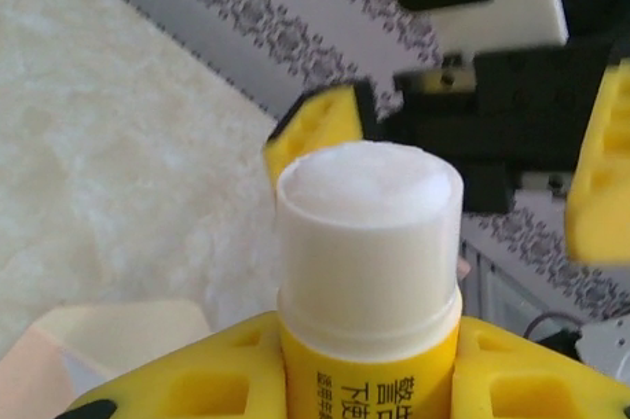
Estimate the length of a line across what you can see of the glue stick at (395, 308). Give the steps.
Actual span ≈ 2.4 cm
Edges: (278, 308), (461, 308)
Span in the image = 461 − 278 = 183 px
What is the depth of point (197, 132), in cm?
59.1
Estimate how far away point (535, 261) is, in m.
0.817
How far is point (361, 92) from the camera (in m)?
0.222
